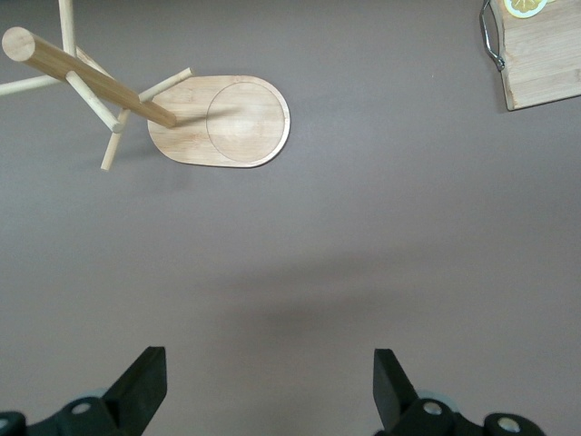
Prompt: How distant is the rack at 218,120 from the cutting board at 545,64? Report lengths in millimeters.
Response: 478 mm

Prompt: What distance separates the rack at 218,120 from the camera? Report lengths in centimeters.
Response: 53.0 cm

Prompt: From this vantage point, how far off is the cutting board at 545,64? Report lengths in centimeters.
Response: 49.7 cm

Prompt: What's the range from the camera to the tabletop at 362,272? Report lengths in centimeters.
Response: 55.2 cm

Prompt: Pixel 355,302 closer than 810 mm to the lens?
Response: Yes

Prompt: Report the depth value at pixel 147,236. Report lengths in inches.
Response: 22.0 in

